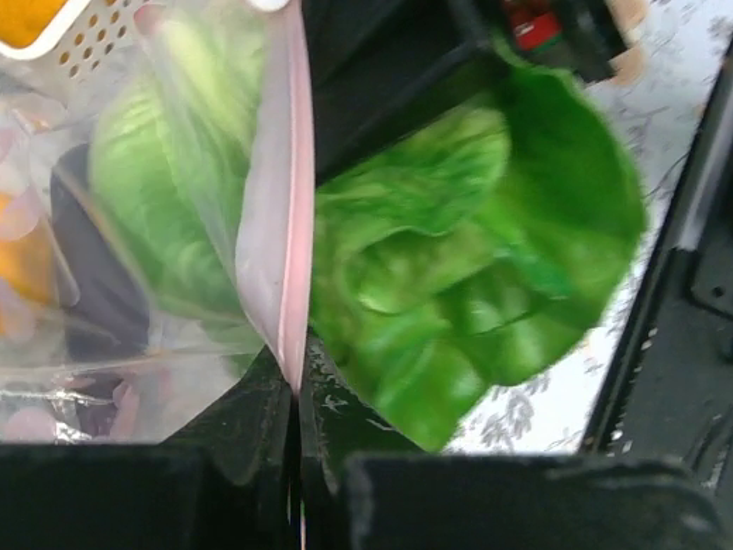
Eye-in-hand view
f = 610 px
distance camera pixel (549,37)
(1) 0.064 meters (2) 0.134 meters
(2) 0.134 meters
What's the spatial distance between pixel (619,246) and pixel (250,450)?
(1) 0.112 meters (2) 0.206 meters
(1) 0.112 meters
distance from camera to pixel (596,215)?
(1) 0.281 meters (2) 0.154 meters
(2) 0.154 meters
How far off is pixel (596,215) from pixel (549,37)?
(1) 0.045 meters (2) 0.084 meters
(1) 0.045 meters
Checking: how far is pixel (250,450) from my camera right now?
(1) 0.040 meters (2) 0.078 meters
(2) 0.078 meters
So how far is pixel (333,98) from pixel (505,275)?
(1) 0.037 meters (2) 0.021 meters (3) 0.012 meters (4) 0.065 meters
(4) 0.065 meters
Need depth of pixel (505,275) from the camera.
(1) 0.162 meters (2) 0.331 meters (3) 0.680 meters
(1) 0.162 meters
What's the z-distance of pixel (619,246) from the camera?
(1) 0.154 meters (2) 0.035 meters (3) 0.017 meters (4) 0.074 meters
(1) 0.154 meters
